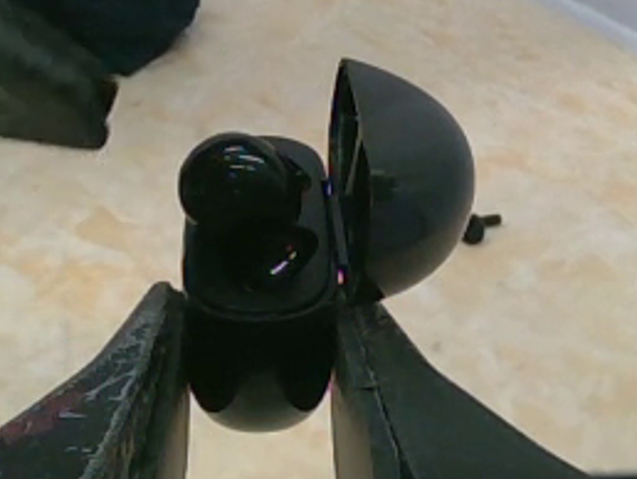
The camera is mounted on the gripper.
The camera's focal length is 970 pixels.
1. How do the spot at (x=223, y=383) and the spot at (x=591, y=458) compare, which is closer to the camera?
The spot at (x=223, y=383)
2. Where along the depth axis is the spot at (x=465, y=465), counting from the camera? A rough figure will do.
8 cm
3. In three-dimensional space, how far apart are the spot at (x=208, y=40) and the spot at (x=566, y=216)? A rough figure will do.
29 cm
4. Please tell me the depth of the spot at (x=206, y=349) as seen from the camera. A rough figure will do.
13 cm
